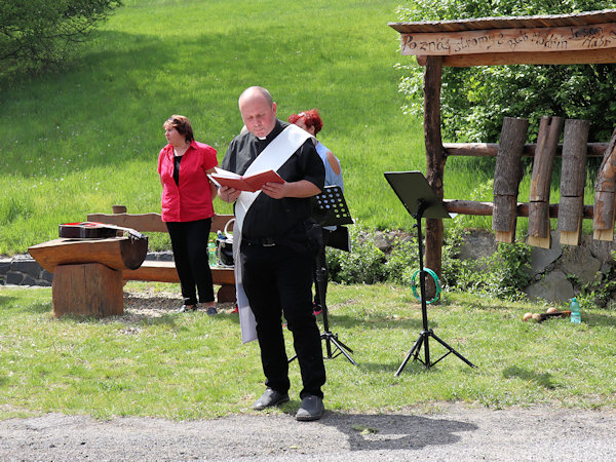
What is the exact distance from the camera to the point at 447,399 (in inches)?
460

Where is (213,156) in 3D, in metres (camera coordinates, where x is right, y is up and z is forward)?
(-1.07, 0.84, 18.14)

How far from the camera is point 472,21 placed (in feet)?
55.1

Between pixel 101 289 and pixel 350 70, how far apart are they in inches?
1134

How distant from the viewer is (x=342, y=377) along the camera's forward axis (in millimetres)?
12844

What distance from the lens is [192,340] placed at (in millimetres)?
15773

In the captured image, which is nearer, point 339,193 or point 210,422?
point 210,422

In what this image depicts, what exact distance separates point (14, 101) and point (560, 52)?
3035 cm

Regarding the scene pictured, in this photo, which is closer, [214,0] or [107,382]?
[107,382]

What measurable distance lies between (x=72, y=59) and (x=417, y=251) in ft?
104

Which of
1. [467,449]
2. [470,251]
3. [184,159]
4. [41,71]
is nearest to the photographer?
[467,449]

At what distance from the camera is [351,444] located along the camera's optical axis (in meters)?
9.72

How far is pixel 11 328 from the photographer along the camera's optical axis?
17203 mm

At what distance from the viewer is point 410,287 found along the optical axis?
68.4ft

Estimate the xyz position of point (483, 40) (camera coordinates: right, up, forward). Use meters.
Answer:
(1.85, 2.01, 17.00)

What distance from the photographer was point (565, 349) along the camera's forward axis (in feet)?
46.8

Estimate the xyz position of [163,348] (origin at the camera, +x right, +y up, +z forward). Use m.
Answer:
(-1.37, -1.12, 15.32)

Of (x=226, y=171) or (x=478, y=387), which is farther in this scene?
(x=478, y=387)

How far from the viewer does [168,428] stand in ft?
35.0

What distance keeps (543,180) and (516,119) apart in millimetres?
744

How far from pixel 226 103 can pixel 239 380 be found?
29057 mm

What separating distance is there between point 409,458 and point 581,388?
10.6 ft

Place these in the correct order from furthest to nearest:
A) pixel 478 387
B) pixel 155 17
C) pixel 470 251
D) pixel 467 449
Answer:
pixel 155 17
pixel 470 251
pixel 478 387
pixel 467 449
